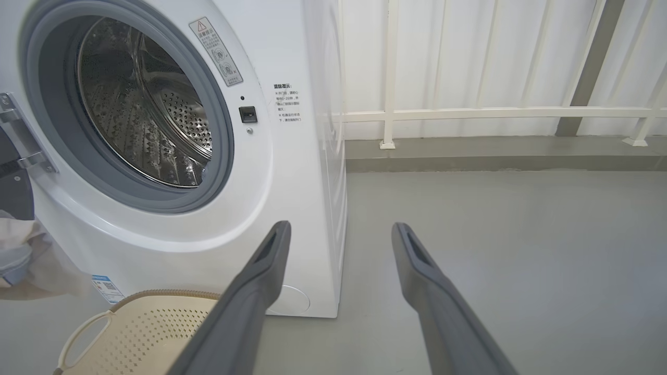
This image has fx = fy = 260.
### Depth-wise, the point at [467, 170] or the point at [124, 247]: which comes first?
point at [124, 247]

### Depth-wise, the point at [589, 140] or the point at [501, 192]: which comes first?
point at [501, 192]

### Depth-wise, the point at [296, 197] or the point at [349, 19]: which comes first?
point at [296, 197]

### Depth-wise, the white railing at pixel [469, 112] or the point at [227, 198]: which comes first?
point at [227, 198]

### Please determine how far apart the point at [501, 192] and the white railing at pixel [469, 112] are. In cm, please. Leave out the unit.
35.0

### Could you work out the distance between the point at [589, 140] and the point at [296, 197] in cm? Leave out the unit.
143.1

